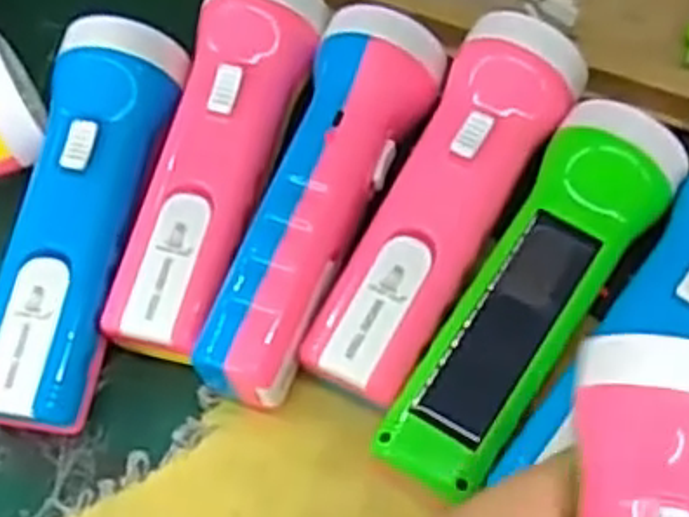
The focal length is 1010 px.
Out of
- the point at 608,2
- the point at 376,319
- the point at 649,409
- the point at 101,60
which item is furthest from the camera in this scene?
the point at 608,2

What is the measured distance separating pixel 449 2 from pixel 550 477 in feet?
0.848

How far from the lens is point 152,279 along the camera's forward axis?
38.2cm

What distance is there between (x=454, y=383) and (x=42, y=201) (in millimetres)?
174

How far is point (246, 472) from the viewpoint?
375 millimetres

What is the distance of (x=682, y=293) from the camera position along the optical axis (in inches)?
14.00

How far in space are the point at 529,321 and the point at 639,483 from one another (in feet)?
0.311

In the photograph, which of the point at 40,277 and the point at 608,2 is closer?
the point at 40,277

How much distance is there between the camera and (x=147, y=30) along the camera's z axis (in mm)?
422

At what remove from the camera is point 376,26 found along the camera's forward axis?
0.408m

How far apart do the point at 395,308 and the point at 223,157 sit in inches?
3.65

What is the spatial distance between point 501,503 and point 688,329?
116mm

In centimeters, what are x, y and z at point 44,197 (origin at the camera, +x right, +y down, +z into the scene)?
(-11.5, -2.3, 39.8)

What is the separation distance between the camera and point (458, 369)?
14.03 inches

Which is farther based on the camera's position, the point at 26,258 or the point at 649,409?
the point at 26,258

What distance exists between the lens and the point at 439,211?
38.1 centimetres

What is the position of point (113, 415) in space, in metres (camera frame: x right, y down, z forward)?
(-0.088, 0.060, 0.394)

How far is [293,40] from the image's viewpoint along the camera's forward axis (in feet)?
1.384

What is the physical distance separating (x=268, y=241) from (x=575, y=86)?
0.455 ft

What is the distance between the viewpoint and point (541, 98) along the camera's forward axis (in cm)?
39.8

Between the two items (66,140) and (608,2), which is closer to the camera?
(66,140)

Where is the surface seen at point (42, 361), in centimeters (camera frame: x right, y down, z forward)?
(-10.9, 3.7, 37.3)

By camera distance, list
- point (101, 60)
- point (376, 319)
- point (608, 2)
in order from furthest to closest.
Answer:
point (608, 2)
point (101, 60)
point (376, 319)
